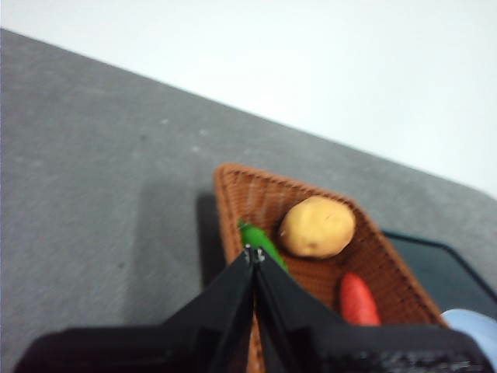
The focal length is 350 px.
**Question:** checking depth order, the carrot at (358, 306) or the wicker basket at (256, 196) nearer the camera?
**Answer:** the carrot

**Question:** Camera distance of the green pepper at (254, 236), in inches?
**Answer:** 12.8 in

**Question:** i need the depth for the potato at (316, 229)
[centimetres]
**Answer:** 35.1 cm

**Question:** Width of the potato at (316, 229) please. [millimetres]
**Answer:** 75 mm

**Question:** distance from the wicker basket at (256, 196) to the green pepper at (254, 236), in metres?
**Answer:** 0.083 m

